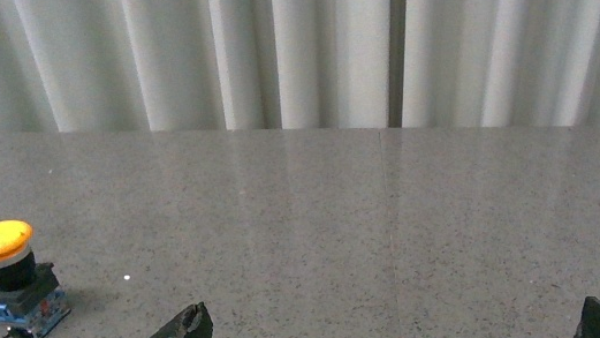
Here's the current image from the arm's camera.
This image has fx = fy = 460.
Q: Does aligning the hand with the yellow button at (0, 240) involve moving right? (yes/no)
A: No.
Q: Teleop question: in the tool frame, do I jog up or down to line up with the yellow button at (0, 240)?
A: Down.
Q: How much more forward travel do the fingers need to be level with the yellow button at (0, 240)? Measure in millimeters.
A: 158 millimeters.
